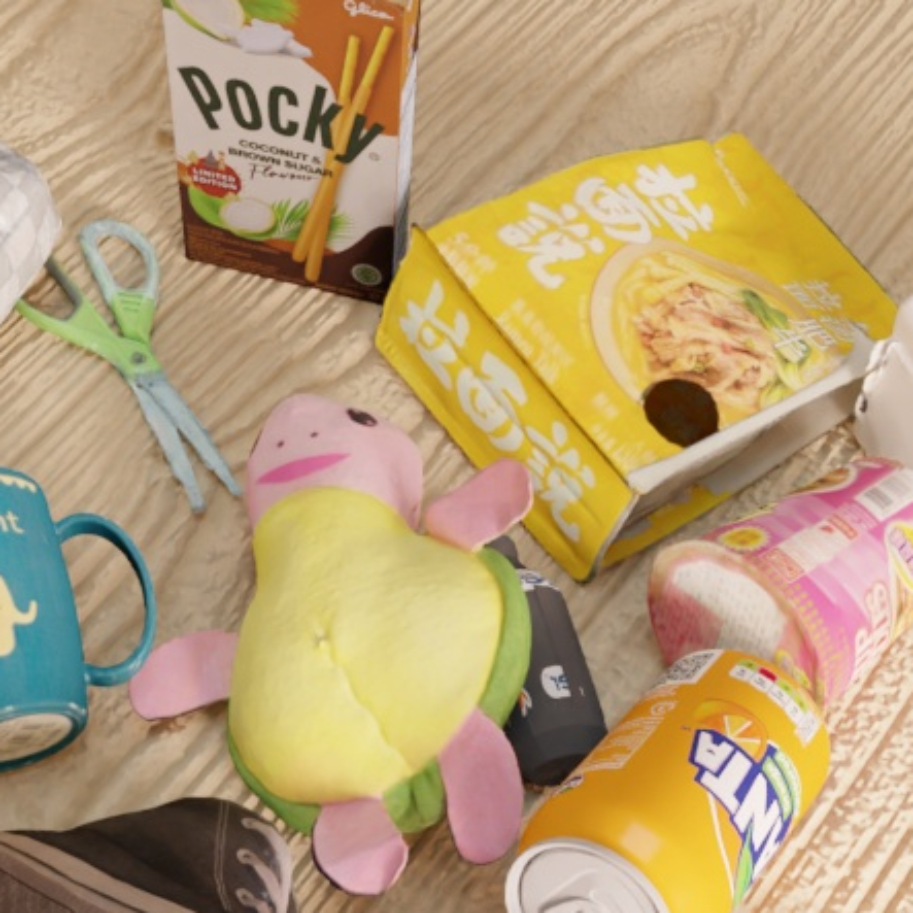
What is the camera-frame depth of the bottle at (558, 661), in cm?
79.1
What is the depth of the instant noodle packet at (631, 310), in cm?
87.4
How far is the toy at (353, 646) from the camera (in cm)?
76.2
